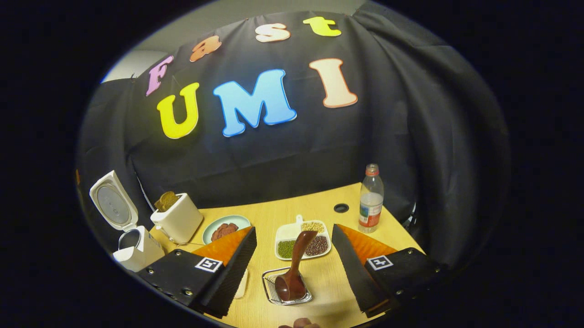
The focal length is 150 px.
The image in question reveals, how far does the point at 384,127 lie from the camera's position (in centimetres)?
56.0

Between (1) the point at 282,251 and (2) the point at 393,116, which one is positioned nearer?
(1) the point at 282,251

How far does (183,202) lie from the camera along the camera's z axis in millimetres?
462

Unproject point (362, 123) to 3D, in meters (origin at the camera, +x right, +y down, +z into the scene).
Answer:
(0.326, -0.233, 0.599)

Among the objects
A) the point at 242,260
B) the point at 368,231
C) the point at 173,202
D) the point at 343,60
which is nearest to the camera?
the point at 242,260

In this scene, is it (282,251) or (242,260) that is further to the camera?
(282,251)

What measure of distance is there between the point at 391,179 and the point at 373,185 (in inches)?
16.89

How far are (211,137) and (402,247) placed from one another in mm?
860

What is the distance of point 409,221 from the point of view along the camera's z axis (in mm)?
613

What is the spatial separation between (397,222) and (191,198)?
3.217ft

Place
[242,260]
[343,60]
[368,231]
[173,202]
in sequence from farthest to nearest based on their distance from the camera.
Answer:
[343,60] > [173,202] > [368,231] > [242,260]

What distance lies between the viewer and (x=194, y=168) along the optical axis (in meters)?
0.644

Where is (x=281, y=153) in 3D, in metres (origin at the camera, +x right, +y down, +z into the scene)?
(-0.051, -0.067, 0.640)

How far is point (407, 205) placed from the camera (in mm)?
586

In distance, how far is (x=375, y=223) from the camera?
326 mm

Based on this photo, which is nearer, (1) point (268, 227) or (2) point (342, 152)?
(1) point (268, 227)

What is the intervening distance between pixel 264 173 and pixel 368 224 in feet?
1.621

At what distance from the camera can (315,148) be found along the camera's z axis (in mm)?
635

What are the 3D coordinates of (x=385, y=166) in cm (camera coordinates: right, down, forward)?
(44.6, -0.4, 60.7)

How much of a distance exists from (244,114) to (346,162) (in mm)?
535

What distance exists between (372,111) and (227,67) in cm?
75.0

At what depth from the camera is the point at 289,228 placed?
43.3 cm

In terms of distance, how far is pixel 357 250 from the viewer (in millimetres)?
86
